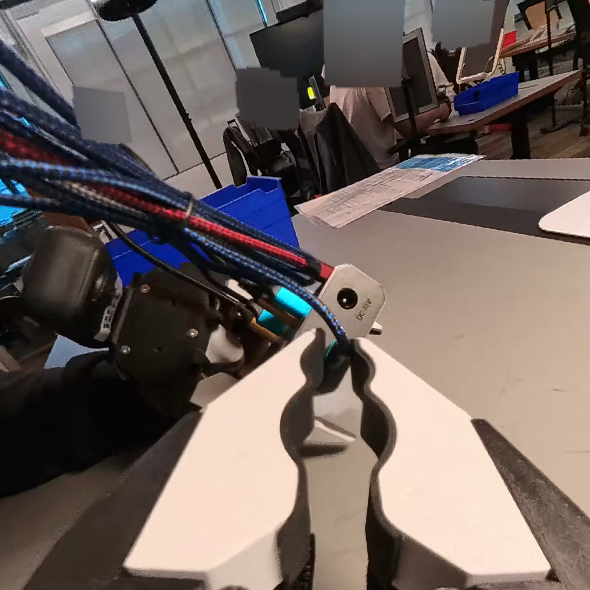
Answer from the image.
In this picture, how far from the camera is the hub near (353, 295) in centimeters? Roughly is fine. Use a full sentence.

Along the camera's viewing axis, the hub near (353, 295) is 16 cm out.

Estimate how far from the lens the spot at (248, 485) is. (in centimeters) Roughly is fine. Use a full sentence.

In this image, the depth of the spot at (248, 485) is roughly 7 cm.

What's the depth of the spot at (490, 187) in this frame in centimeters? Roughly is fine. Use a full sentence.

The camera sees the spot at (490, 187) at a depth of 58 cm.

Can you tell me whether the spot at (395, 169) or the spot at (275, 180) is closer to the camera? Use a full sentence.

Comparing the spot at (395, 169) with the spot at (275, 180), the nearer to the camera is the spot at (275, 180).

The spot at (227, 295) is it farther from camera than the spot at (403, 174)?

no

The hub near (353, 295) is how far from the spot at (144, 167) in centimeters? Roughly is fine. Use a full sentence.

The direct distance between the spot at (144, 167) and the hub near (353, 295) works out to 8 cm.

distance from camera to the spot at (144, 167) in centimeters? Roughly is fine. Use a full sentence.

The spot at (144, 167) sits 15 cm from the camera.

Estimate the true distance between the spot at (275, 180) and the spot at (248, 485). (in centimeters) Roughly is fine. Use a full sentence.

The spot at (275, 180) and the spot at (248, 485) are 63 cm apart.

